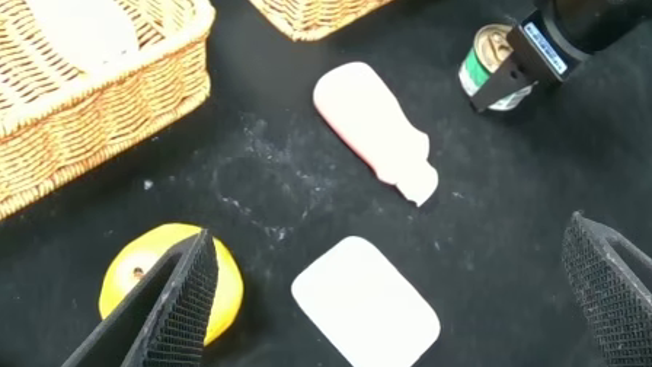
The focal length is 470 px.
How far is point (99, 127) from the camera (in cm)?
27.6
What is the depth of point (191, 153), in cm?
31.9
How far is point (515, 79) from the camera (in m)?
0.346
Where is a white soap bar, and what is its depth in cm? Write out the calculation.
Position in the image: (358, 300)
Edge pixels: (319, 258), (415, 361)
Size in pixels = √((415 − 319)² + (361 − 258)²) = 141 px
True size ≈ 8.8 cm
Depth = focal length × true size ÷ size in pixels = 470 × 8.8 ÷ 141 = 29.3 cm
